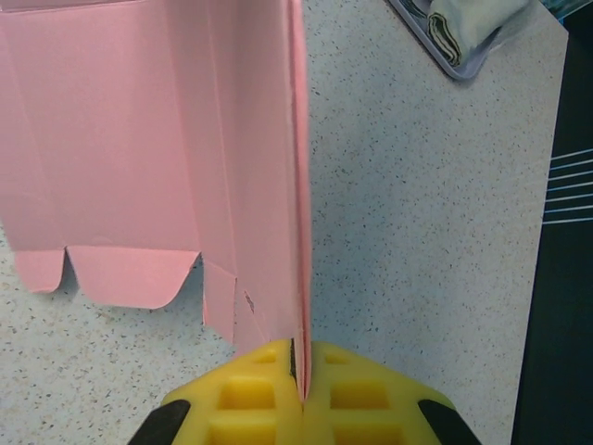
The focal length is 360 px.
Query: Is pixel (564, 431) further back in the scene than pixel (72, 156)? Write 1 for yes and 0 for no.
Result: 1
Query: Is pixel (271, 430) further back in the scene than pixel (434, 40)? Write 1 for yes and 0 for no.
Result: 0
Query: Is pixel (209, 205) further back in the scene than pixel (424, 140)? Write 1 for yes and 0 for no.
Result: 0
Query: How far from the camera would you say pixel (361, 309) is? [cm]
Result: 37.8 centimeters
Query: I need the actual distance from pixel (434, 40) to pixel (271, 430), not the on-screen one. [cm]
Result: 50.4 centimeters
